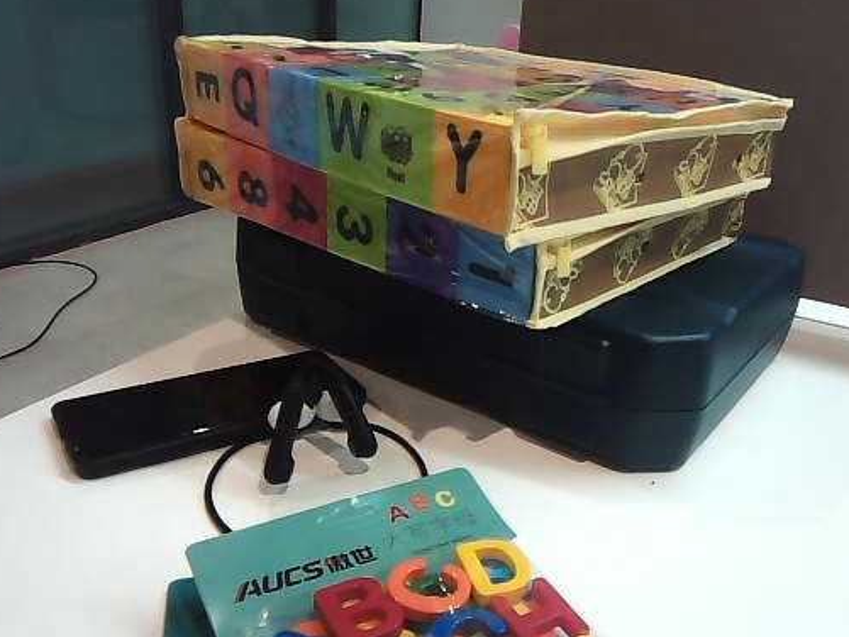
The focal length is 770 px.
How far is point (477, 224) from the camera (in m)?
0.370
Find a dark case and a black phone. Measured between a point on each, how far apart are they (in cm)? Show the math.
Dark case: pixel (590, 368), depth ≈ 42.9 cm
Black phone: pixel (168, 415), depth ≈ 43.2 cm
Gap across the image ≈ 23.8 cm
Depth gap = 43.2 − 42.9 = 0.3 cm
Distance = √(gap across the image² + depth gap²) = √(23.8² + 0.3²) = 23.8 cm
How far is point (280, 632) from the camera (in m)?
0.259
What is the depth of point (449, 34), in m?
3.021
